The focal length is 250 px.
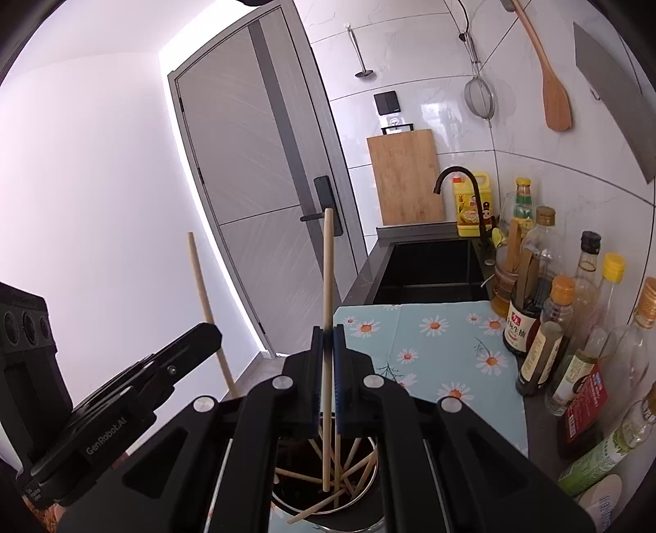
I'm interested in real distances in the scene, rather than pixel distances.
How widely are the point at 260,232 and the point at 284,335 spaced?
744 mm

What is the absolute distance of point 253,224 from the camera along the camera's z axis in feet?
4.317

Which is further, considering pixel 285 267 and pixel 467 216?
pixel 285 267

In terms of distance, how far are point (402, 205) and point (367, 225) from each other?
0.621 ft

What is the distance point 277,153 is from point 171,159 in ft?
2.347

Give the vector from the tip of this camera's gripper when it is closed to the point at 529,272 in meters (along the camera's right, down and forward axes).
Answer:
(0.302, -0.035, 0.156)

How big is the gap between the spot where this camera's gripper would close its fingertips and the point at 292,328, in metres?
1.529

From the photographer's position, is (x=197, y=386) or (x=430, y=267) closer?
(x=430, y=267)

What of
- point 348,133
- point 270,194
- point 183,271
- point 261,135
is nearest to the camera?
point 348,133

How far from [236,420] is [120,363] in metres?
1.364

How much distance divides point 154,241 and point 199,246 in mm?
316

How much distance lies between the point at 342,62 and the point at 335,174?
0.493 meters

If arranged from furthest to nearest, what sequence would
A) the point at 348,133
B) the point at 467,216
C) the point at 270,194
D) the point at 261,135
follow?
the point at 270,194, the point at 261,135, the point at 348,133, the point at 467,216

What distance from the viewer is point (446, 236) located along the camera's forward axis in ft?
2.889

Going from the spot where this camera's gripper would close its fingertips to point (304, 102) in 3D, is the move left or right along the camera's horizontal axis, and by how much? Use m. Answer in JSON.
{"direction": "left", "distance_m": 0.096}

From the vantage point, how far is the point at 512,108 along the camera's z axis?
1.301 ft

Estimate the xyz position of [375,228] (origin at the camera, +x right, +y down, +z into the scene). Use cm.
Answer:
(21.0, -18.5, 106.0)

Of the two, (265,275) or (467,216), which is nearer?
(467,216)

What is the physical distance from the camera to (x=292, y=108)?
0.921m

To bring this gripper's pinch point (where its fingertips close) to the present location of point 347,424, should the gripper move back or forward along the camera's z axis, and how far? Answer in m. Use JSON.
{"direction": "back", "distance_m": 0.063}

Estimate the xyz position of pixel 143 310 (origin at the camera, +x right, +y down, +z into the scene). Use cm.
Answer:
(-95.9, 20.1, 105.8)

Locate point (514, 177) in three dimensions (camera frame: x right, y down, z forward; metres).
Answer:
(0.558, -0.280, 0.552)

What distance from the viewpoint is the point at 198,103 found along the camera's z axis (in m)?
1.042

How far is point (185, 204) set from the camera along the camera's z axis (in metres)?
1.301

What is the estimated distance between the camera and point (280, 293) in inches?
58.35

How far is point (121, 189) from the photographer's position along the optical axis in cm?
92.4

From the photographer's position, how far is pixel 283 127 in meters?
0.986
